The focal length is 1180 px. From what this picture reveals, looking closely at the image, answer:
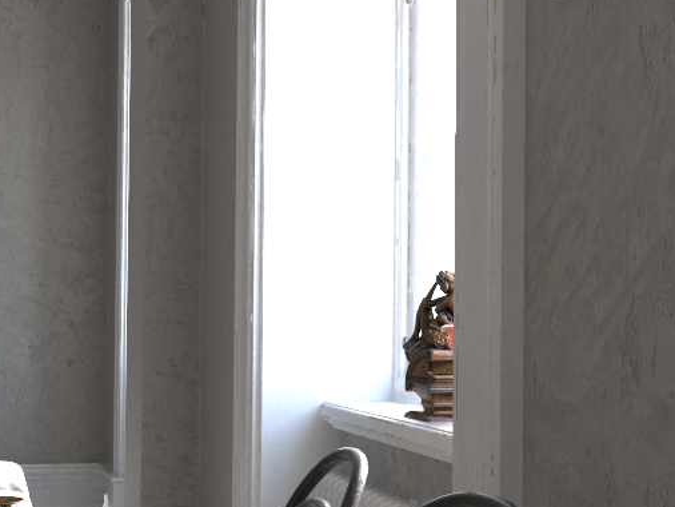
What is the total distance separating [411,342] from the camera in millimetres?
2667

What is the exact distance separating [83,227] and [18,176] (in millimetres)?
471

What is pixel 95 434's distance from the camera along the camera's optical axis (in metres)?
6.83

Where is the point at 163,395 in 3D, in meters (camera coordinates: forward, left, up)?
(3.93, 0.58, -0.48)

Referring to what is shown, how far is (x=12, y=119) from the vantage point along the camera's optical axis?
6797 millimetres

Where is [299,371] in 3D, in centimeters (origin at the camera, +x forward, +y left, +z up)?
(313, 10, -31)

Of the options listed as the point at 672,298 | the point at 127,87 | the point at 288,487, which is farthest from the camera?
the point at 127,87

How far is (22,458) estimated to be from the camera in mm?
6705

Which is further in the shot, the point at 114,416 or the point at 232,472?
the point at 114,416

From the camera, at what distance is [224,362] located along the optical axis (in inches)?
141

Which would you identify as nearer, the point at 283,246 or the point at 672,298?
the point at 672,298

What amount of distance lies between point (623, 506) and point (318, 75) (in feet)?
6.63

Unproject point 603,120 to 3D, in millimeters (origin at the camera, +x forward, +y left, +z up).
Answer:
(1440, -319, 159)

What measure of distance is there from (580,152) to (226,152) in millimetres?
2259

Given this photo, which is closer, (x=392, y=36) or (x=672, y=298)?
(x=672, y=298)

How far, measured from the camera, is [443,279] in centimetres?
258

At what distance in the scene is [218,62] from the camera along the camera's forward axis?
12.5 feet

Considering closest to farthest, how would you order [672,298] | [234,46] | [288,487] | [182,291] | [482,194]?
[672,298] → [482,194] → [288,487] → [234,46] → [182,291]

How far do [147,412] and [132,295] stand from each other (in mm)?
490

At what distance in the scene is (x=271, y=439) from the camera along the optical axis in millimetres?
3102

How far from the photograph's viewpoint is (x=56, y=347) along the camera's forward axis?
6.80 meters

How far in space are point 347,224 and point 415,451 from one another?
2.73ft

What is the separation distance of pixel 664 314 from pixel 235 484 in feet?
6.99
